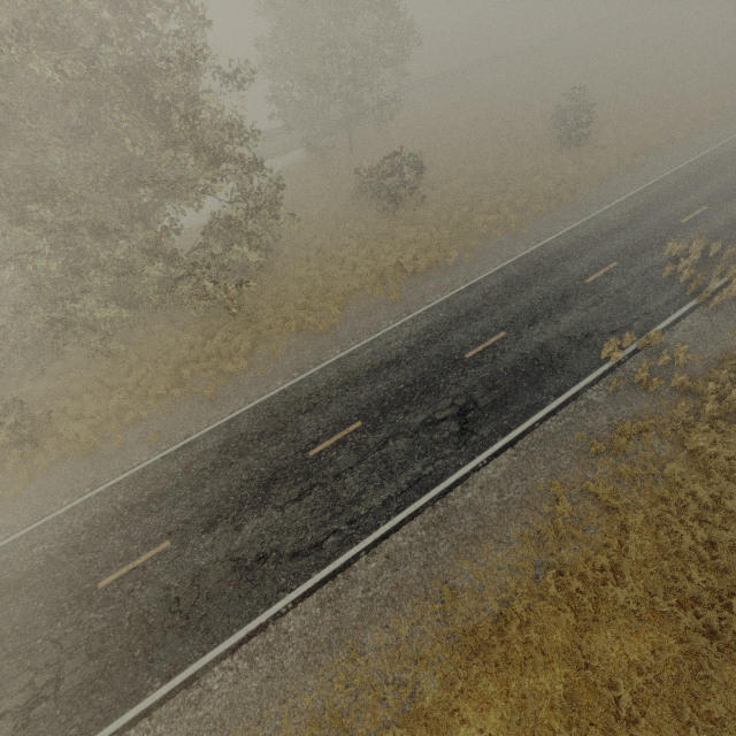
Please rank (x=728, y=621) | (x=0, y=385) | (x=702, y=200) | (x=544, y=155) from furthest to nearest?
1. (x=544, y=155)
2. (x=702, y=200)
3. (x=0, y=385)
4. (x=728, y=621)

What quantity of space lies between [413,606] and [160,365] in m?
15.1

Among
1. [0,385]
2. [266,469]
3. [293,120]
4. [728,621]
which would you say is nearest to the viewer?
[728,621]

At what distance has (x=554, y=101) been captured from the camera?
3281cm

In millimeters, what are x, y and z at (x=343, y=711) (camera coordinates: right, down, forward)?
(-602, 8359, 8961)

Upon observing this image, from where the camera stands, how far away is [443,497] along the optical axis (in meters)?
11.9

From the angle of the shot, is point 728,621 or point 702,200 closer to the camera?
point 728,621

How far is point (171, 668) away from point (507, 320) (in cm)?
1661

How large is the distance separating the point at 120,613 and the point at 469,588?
10.1 metres

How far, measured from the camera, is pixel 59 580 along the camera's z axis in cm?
1160

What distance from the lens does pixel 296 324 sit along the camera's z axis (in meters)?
17.8

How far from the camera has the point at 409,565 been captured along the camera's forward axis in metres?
10.8

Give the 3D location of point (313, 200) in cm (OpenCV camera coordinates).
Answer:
(-405, -1240, 2728)

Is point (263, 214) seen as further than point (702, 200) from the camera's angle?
No

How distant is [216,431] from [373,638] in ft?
29.9

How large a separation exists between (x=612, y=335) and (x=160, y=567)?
18486 millimetres

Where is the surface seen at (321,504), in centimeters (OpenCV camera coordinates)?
(-153, 448, 1209)

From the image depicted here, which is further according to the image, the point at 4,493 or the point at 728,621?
the point at 4,493

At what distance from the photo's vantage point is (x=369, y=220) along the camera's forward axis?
23922 mm

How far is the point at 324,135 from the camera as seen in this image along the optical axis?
30547mm

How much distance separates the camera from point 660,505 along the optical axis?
10.9 meters

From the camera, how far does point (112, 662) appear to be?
10.0 metres
